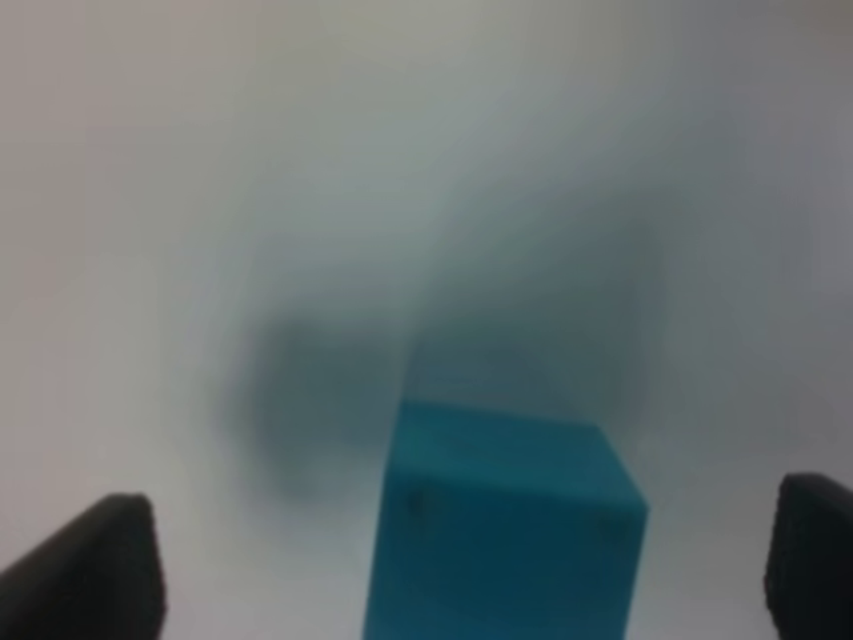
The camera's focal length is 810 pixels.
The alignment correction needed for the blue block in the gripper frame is 1.0 cm to the right and 0.2 cm up.
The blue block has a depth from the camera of 11.8 cm.
